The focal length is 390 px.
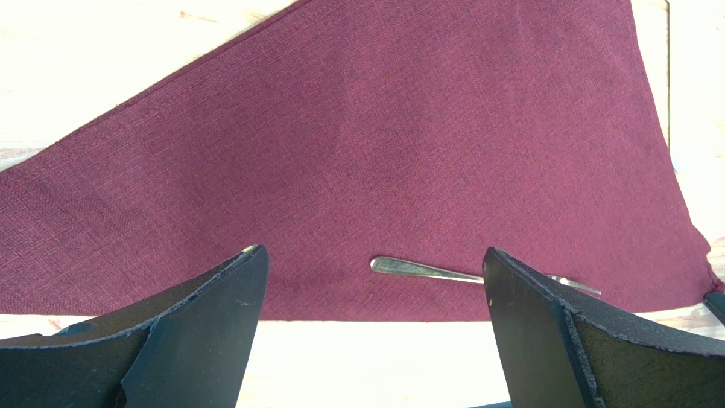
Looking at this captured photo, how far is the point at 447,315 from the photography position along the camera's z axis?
0.964 ft

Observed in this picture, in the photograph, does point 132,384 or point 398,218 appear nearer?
point 132,384

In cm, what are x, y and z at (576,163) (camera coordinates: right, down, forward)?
(17.5, -3.3, 31.3)

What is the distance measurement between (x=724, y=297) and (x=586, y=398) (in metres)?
0.494

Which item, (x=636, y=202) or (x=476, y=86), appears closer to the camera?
(x=476, y=86)

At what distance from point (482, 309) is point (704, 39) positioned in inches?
12.60

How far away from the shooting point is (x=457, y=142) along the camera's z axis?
0.267m

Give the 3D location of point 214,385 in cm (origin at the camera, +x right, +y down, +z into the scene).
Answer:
(-3.8, 4.7, 10.2)

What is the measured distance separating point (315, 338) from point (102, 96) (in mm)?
181

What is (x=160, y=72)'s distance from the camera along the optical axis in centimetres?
19.8

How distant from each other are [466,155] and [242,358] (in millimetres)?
202

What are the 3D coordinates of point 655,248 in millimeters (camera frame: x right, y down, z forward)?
(292, 45, 376)

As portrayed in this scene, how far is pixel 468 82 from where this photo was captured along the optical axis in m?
0.260

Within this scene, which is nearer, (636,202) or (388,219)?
(388,219)

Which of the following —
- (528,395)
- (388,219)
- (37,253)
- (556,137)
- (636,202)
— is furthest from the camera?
(636,202)

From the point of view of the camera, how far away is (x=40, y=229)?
18.6cm

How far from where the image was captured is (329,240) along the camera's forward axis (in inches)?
9.72

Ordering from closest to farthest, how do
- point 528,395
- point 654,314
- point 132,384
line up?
point 132,384, point 528,395, point 654,314

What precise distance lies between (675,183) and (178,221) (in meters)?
0.435

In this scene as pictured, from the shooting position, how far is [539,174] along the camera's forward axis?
0.300 meters

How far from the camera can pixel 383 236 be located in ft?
0.854

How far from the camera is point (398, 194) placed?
258mm

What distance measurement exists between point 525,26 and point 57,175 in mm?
291
